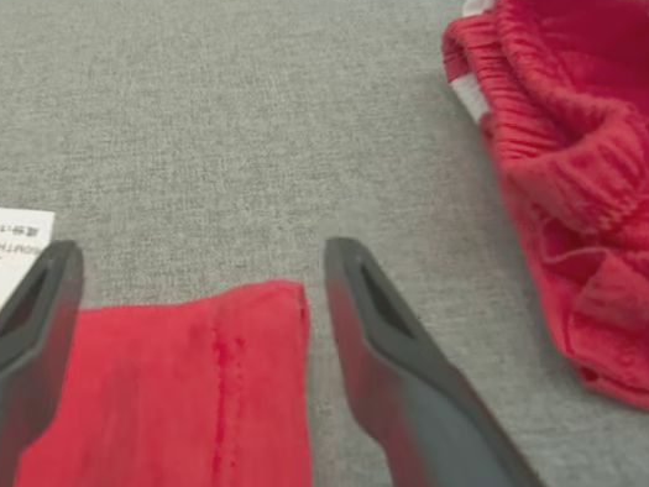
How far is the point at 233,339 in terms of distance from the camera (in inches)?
5.23

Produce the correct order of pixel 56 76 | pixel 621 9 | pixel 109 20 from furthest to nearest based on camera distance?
pixel 109 20 > pixel 56 76 > pixel 621 9

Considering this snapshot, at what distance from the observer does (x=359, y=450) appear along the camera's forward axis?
0.127 metres

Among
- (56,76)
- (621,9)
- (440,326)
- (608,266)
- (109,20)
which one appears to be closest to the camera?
(608,266)

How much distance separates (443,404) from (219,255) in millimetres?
84

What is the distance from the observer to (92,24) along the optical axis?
0.231 m

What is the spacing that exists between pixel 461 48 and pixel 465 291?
0.071 meters

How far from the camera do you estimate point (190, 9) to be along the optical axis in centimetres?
24.0

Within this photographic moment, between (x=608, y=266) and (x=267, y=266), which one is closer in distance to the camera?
(x=608, y=266)

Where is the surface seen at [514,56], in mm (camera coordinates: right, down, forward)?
(45, -45, 160)

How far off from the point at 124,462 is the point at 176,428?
0.012 meters

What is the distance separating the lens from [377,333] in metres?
0.089

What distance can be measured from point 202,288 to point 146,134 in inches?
2.41

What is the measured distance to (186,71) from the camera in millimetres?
206

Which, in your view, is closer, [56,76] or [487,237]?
[487,237]

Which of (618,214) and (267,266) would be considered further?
(267,266)

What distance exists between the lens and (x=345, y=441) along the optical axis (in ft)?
0.419

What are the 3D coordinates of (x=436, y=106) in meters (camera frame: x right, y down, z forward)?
(0.034, -0.042, 0.199)

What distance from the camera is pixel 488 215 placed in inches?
6.69

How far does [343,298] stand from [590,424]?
66 millimetres

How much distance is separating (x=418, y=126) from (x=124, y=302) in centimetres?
10.2

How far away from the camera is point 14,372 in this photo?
7.5 centimetres

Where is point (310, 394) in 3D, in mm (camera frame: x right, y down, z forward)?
(-3, 32, 133)
